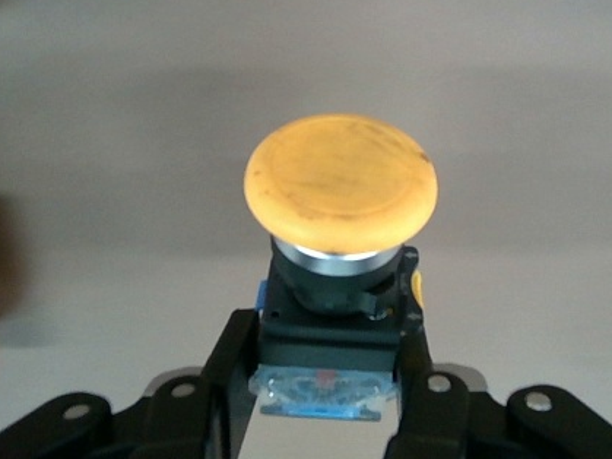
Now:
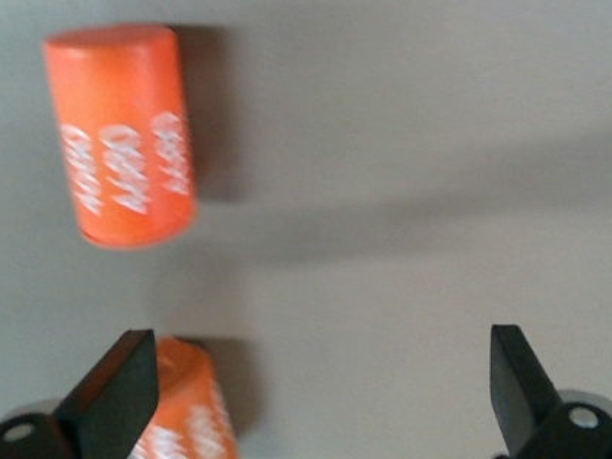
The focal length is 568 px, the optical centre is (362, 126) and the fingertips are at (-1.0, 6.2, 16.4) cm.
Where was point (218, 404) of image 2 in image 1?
out of view
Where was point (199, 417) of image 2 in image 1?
out of view
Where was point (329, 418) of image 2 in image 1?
[106, 299]
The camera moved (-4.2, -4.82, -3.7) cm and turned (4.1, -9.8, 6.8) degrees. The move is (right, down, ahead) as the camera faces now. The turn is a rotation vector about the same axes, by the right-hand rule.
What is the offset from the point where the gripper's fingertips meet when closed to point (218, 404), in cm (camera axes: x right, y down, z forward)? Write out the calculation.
Same point in image 1: out of view, so can't triangulate
Depth by eye ≈ 28.0 cm
Right of the camera = (x - centre x) * depth / focal length = (218 - 362) * 28.0 / 568 = -7.1 cm
Down from the camera = (y - centre y) * depth / focal length = (404 - 126) * 28.0 / 568 = 13.7 cm
Offset = (right, down, depth) - fingertips = (-7.1, 13.7, 28.0) - (-1.0, 6.2, 16.4) = (-6.1, 7.5, 11.6) cm
Would the fingertips close on that exact spot? no
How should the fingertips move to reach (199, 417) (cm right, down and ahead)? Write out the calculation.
Same point in image 1: out of view, so can't triangulate
Depth by eye ≈ 26.6 cm
Right of the camera ≈ -7.7 cm
Down from the camera ≈ 13.8 cm
Offset = (right, down, depth) - fingertips = (-7.7, 13.8, 26.6) - (-1.0, 6.2, 16.4) = (-6.7, 7.6, 10.2) cm
Would the fingertips close on that exact spot? no
